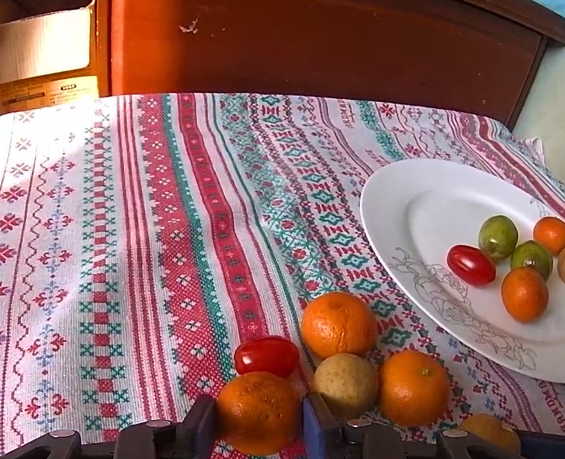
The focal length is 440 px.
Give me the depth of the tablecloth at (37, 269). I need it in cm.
Its depth is about 19.6 cm.

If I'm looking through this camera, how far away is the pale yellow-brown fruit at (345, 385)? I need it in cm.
It's roughly 15.4 cm from the lens.

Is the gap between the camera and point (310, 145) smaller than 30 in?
Yes

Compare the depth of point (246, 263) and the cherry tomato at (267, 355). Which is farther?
My answer is point (246, 263).

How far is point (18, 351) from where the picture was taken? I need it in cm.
Estimated at 15.8 cm.

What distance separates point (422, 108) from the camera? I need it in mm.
I'd say 412 mm.

